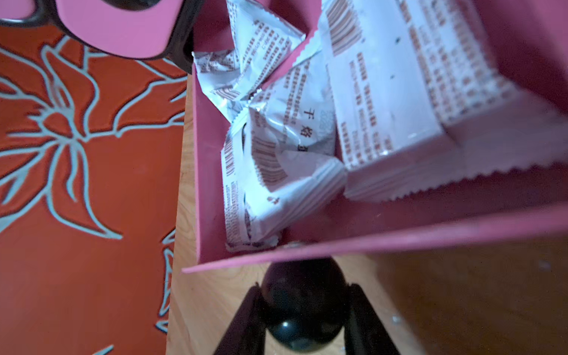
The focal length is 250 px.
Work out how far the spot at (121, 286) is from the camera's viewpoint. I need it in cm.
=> 45.0
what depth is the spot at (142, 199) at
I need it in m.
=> 0.454
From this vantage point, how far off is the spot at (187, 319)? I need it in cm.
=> 33.5
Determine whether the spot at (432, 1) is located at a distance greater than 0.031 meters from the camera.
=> Yes.
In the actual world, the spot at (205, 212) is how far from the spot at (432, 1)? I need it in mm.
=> 141
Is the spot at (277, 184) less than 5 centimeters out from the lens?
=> No.
